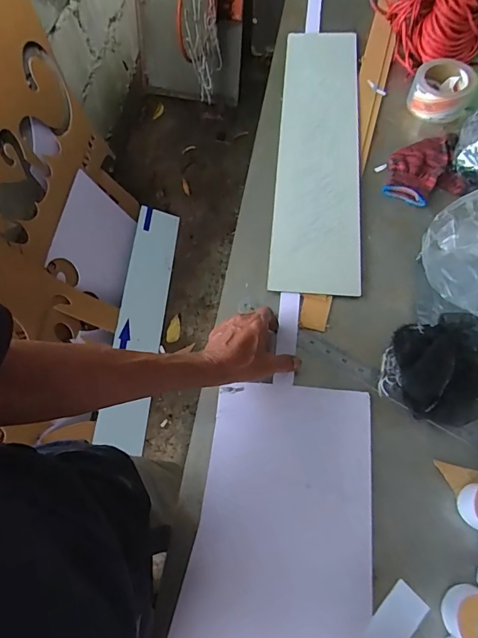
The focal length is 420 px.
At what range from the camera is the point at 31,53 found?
44.20 inches

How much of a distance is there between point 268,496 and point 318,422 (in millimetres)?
114

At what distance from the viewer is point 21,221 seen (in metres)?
1.128

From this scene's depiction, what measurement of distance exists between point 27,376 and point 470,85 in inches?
32.04

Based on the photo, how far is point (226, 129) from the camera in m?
1.795

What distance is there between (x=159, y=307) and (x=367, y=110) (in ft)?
3.096

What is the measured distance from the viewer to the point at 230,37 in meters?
1.731

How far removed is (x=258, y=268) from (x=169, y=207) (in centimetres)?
111.5

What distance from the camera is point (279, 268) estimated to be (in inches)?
25.18

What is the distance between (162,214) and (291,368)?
122.1cm

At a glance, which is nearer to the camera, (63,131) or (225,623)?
(225,623)

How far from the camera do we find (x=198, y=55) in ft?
4.974

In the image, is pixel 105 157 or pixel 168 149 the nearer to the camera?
pixel 105 157

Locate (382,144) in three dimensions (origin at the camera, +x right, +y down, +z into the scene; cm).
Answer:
(25.9, -31.4, 75.4)

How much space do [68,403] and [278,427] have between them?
27.4 cm

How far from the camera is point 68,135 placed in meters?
1.334

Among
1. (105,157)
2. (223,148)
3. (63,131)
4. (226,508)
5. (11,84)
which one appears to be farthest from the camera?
(223,148)

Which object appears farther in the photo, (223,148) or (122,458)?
(223,148)

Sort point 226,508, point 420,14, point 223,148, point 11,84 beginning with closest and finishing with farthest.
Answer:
point 226,508 → point 420,14 → point 11,84 → point 223,148

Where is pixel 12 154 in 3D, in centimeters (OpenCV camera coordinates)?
(-59.0, -42.6, 106.9)

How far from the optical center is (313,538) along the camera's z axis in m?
0.503

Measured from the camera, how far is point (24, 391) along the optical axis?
1.194ft

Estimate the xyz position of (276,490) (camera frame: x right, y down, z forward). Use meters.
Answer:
(0.047, 0.220, 0.534)
